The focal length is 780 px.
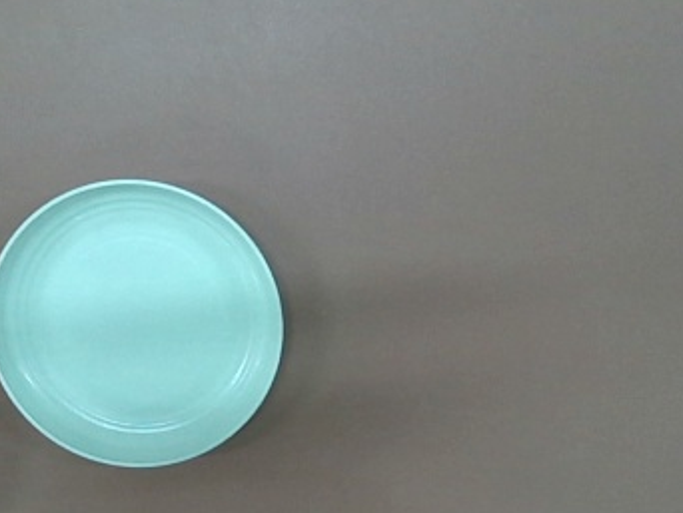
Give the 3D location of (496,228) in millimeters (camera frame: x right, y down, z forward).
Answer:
(103, -18, 542)

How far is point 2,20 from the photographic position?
486 millimetres

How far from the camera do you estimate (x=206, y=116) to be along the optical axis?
510 millimetres

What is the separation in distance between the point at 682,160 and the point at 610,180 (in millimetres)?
49

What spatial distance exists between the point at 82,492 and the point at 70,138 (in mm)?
254

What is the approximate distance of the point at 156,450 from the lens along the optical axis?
1.722 feet

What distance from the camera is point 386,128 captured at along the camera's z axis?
0.523 metres

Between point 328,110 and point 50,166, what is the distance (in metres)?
0.187

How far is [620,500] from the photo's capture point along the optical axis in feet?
1.915

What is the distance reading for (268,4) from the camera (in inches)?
19.80

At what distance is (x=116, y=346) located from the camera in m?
0.522

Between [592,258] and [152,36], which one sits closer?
[152,36]

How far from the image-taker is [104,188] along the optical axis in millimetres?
490

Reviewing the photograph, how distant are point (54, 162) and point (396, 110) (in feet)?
0.748

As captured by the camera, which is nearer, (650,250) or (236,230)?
(236,230)

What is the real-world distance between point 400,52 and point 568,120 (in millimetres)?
120

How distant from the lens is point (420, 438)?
1.837ft

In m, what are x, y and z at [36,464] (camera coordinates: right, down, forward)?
(-0.222, 0.151, 0.533)

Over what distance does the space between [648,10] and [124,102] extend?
0.341m

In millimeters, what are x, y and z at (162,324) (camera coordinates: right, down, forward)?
(-124, 47, 523)
